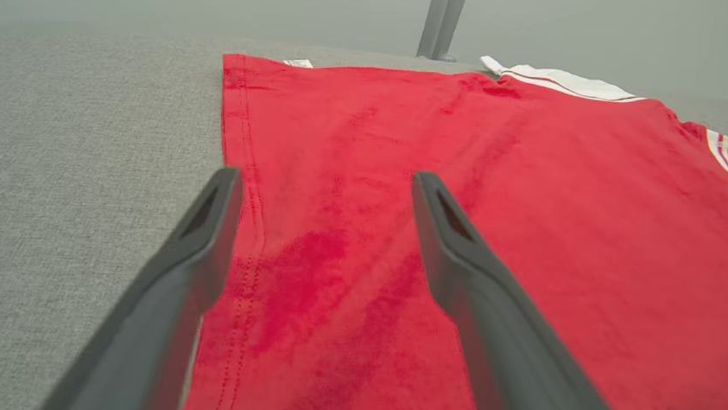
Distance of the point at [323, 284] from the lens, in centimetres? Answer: About 20.1 centimetres.
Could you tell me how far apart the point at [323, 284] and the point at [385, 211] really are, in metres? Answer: I get 0.065 metres.
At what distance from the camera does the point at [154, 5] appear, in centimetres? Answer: The camera is 62.4 centimetres from the point at [154, 5].
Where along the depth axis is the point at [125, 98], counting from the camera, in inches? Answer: Approximately 11.0 inches.
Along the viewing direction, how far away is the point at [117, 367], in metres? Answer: Roughly 0.061 metres.
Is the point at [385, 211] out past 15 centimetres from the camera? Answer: Yes.
